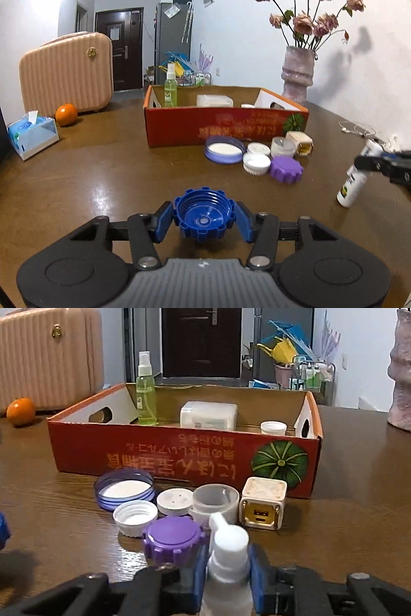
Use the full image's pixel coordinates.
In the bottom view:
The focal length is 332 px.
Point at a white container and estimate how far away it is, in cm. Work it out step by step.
Position in the image: (209, 415)
Endpoints: (179, 413), (236, 418)
Size in pixels = sqrt((236 - 179)^2 + (418 - 413)^2) = 57 px
Actual size ≈ 8.8 cm
Depth = focal length * actual size / size in pixels = 332 * 8.8 / 57 = 51.3 cm
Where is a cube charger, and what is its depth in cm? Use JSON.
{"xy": [264, 503], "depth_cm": 28.6}
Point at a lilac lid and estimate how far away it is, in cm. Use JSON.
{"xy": [125, 489], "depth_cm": 34.7}
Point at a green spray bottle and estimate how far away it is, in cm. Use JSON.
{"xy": [147, 397], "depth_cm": 53.0}
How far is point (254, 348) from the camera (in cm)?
302.6
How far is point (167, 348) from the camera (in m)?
4.618
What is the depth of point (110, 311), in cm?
290.2
